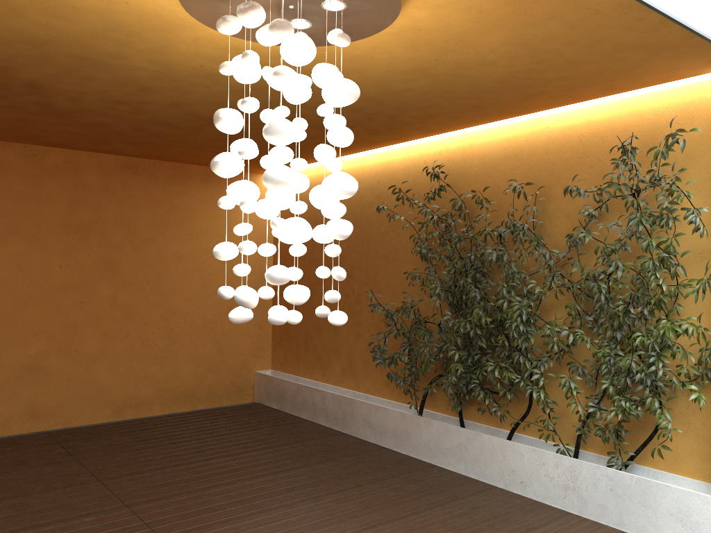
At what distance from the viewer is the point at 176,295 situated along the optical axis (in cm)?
739

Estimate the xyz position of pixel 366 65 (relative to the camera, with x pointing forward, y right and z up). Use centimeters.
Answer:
(381, 7, 124)

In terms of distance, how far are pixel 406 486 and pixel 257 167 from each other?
437 cm

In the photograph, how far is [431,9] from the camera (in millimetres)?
2980

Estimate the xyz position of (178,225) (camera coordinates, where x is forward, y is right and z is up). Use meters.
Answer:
(7.40, -2.12, 0.50)

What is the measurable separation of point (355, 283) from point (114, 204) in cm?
286

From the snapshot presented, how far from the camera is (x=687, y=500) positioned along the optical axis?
381 cm

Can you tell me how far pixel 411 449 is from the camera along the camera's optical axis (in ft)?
18.8

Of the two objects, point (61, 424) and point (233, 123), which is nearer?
point (233, 123)

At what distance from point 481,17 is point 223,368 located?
582 cm

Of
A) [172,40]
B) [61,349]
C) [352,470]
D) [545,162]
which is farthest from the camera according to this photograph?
[61,349]

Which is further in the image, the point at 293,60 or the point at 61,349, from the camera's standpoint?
the point at 61,349

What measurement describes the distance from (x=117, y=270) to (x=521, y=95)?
4808mm

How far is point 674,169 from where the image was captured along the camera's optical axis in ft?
13.6

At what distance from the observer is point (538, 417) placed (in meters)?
4.72

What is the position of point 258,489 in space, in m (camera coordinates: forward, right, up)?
(4.81, -0.76, -1.74)

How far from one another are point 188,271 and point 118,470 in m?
2.81

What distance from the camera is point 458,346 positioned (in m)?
5.40

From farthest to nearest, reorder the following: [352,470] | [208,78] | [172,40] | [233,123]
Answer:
[352,470]
[208,78]
[172,40]
[233,123]

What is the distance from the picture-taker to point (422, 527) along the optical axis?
4.14m

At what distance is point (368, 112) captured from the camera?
494cm

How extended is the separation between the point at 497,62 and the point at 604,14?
0.79 metres

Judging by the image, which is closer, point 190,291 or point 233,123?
point 233,123
